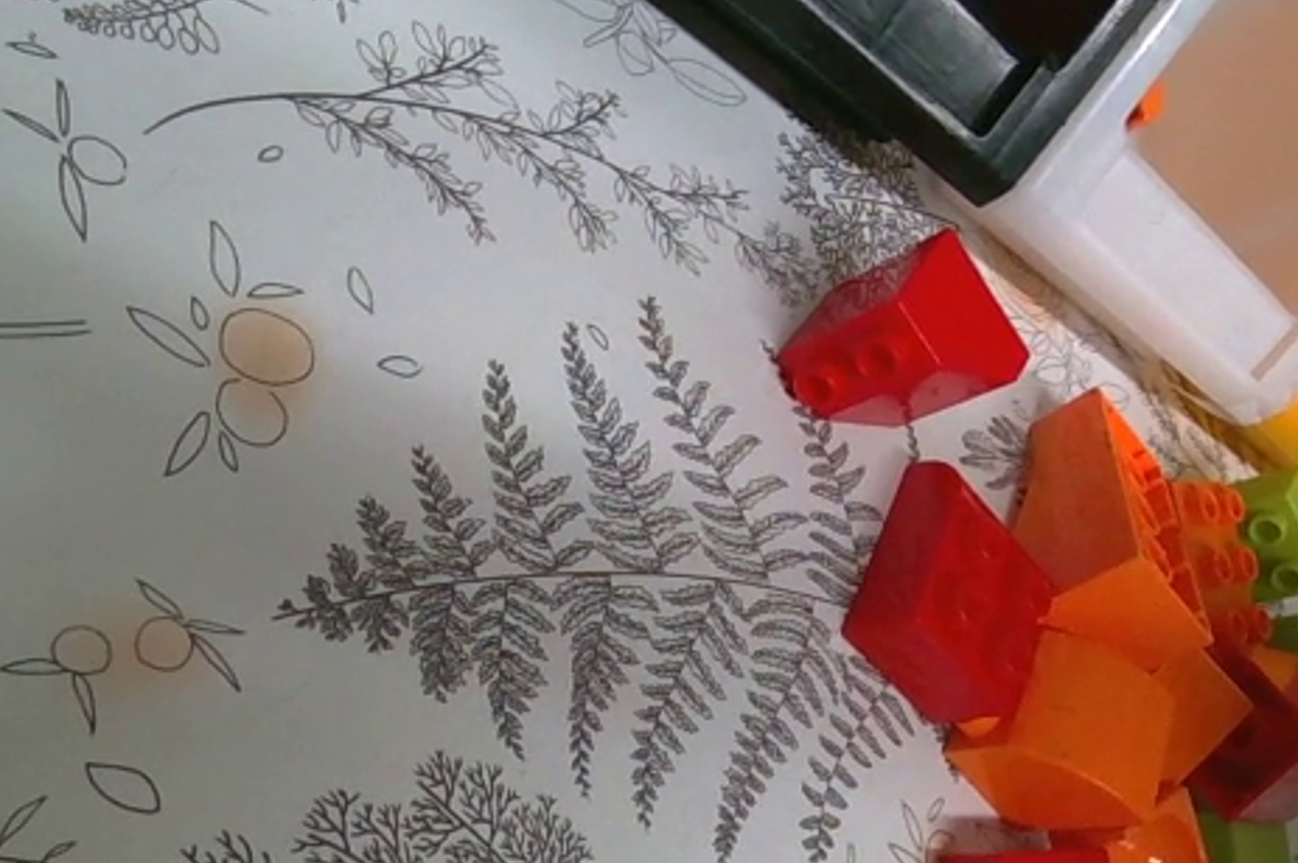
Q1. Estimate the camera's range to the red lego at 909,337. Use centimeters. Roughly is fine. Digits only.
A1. 20

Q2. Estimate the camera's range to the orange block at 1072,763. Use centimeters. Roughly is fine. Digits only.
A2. 21

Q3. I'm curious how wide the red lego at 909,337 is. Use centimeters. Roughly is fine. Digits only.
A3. 4

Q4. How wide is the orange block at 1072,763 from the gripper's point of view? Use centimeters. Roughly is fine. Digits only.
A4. 4

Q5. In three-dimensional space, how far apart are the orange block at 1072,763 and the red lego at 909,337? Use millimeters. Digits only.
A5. 88

